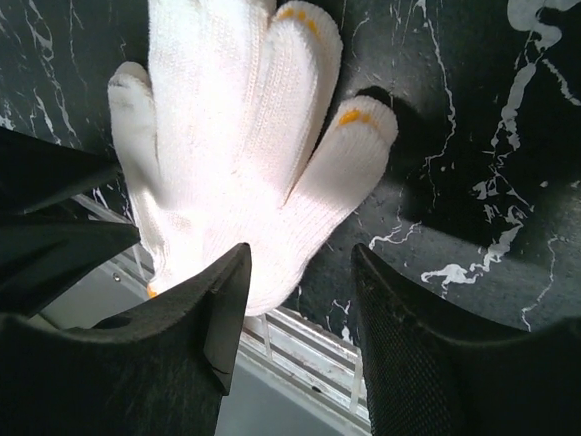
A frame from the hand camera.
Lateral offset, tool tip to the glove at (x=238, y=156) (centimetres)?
3 centimetres to the left to line up with the glove at (x=238, y=156).
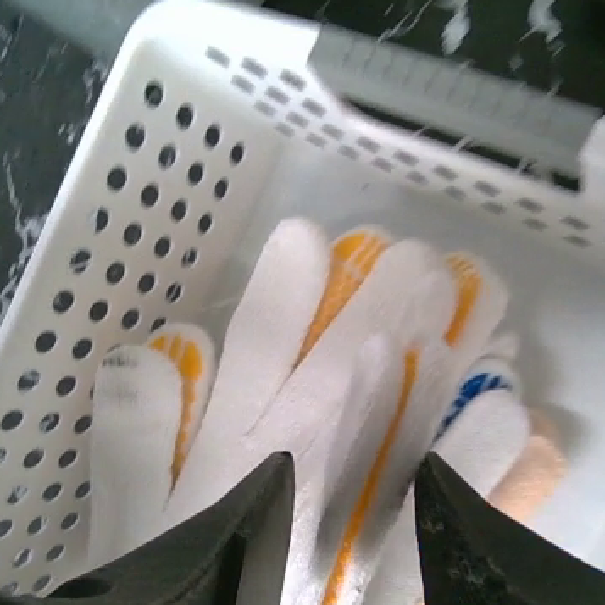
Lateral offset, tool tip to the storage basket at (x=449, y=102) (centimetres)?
2 centimetres to the right to line up with the storage basket at (x=449, y=102).
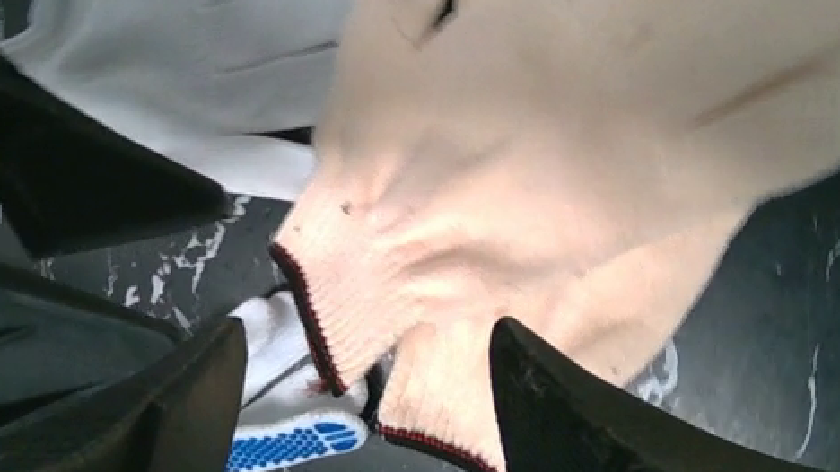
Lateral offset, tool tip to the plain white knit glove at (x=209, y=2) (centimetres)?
7 centimetres to the left to line up with the plain white knit glove at (x=209, y=2).
